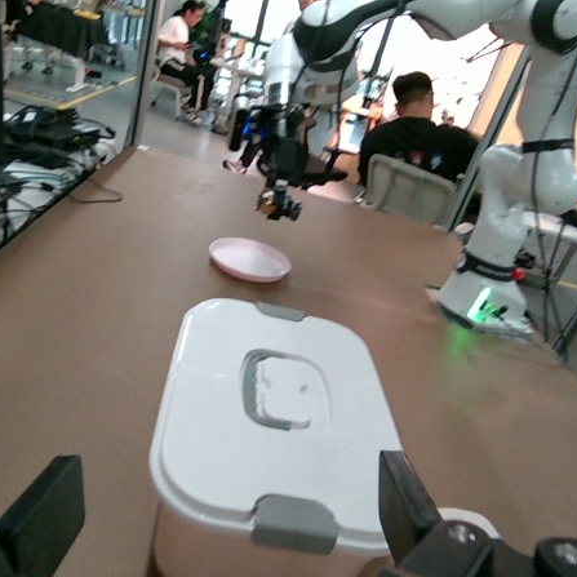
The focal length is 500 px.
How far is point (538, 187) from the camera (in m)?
1.004
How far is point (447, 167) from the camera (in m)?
2.248
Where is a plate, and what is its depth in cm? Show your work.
Location: (248, 260)
Opposite edges: (210, 250), (289, 270)
Apparent span = √((289 - 210)² + (270 - 250)²) = 81 px
Actual span ≈ 18.0 cm
Distance = focal length · actual span / apparent span = 500 · 18.0 / 81 = 111.1 cm
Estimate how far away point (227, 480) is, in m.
0.394
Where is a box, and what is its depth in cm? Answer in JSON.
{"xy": [274, 429], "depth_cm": 45.7}
